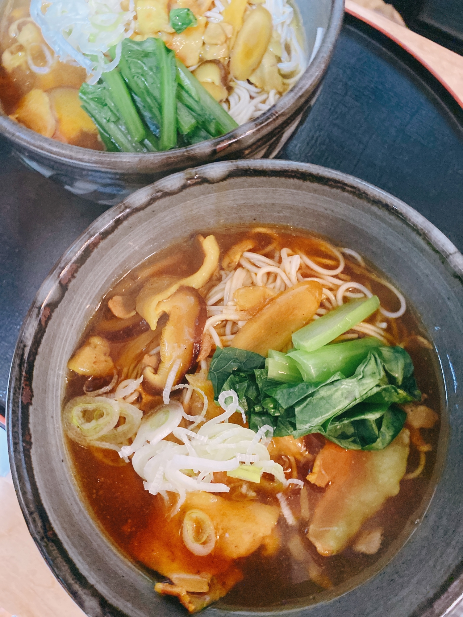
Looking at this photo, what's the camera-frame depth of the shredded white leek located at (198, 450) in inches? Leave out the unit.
8.5
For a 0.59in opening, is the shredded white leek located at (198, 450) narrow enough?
No.
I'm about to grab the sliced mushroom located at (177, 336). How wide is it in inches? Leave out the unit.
0.7
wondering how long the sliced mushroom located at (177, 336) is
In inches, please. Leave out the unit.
1.8
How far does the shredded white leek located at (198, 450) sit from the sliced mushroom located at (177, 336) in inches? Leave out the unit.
1.9
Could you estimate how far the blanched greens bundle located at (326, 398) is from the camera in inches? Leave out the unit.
8.3
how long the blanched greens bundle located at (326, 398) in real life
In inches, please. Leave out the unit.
3.2
